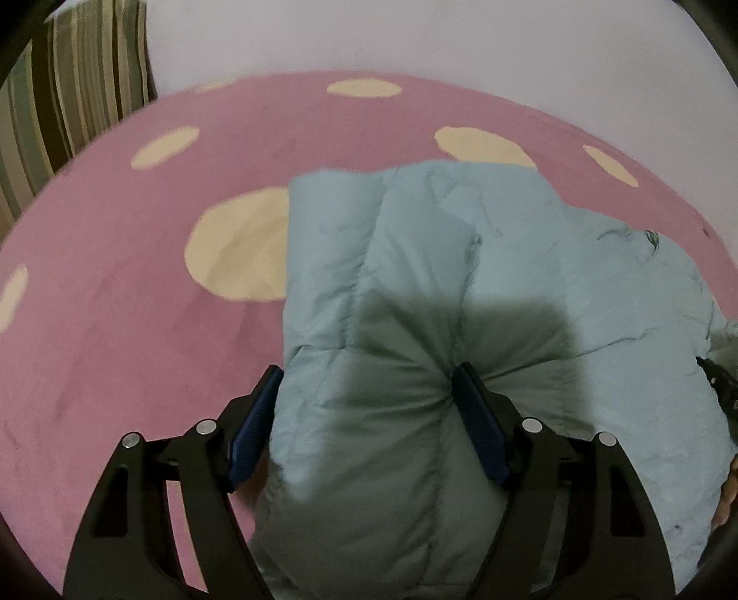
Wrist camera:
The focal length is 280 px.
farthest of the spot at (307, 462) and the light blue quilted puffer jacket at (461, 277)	the light blue quilted puffer jacket at (461, 277)
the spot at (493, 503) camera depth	6.8 centimetres
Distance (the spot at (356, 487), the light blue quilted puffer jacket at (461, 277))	9.2 centimetres
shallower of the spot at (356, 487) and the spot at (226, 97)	the spot at (356, 487)
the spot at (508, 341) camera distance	10.8 centimetres
